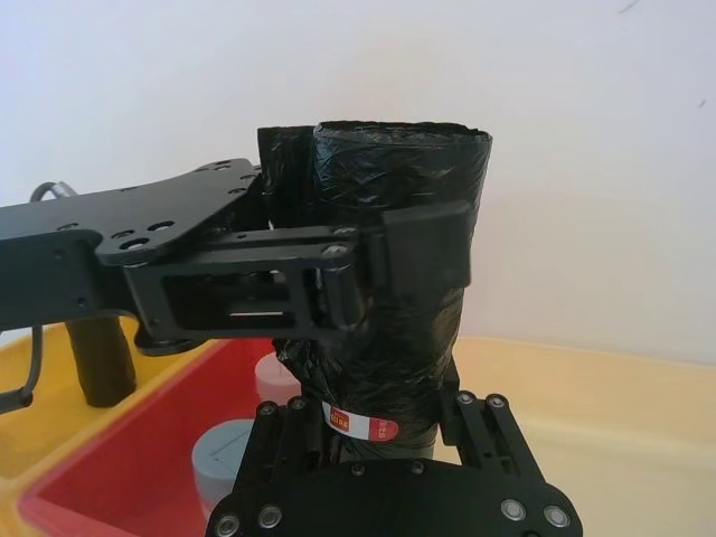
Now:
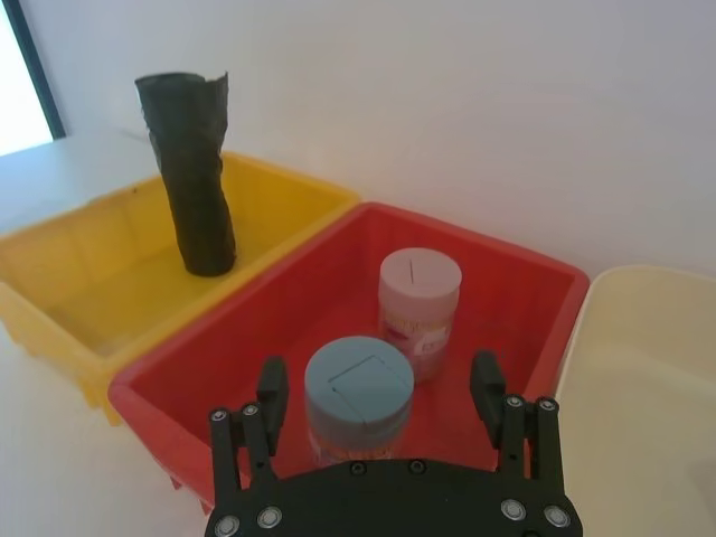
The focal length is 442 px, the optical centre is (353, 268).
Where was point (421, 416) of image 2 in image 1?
hidden
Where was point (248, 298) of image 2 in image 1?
[146, 409]
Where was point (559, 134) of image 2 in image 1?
hidden
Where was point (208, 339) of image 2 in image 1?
[111, 449]
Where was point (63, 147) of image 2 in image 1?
out of view
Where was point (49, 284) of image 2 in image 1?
out of view
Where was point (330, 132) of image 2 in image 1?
hidden
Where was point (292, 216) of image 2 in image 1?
hidden
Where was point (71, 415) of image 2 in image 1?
out of view
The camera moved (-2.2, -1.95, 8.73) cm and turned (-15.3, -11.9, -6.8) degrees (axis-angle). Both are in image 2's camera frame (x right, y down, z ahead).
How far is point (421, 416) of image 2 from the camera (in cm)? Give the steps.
In image 1: hidden, so can't triangulate
Estimated depth: about 26.0 cm
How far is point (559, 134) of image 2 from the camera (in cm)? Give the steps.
In image 1: hidden, so can't triangulate
Estimated depth: about 29.8 cm
